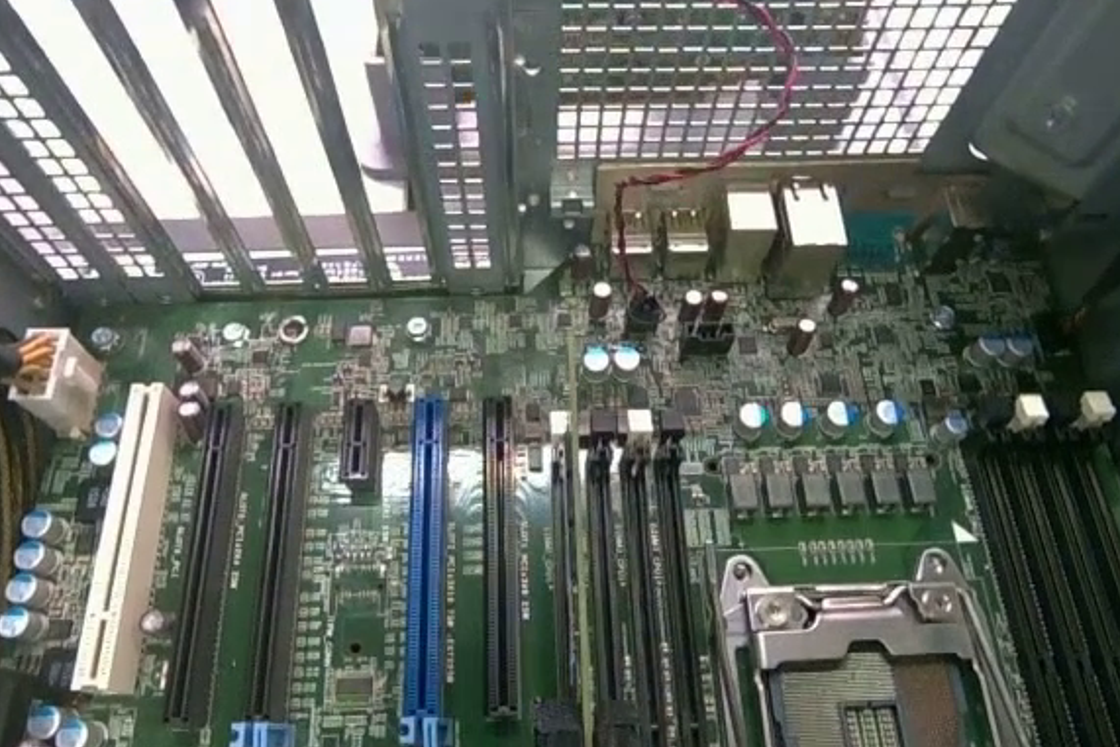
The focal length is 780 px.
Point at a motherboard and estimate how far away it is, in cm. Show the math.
Pixel: (463, 526)
Opposite edges: (56, 566), (990, 549)
Span in the image = √((990 - 56)² + (566 - 549)²) = 934 px
Actual span ≈ 26.7 cm
Distance from the camera = focal length · actual span / span in the image = 780 · 26.7 / 934 = 22.3 cm
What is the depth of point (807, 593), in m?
0.211
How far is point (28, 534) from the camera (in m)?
0.211
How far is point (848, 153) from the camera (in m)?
0.232
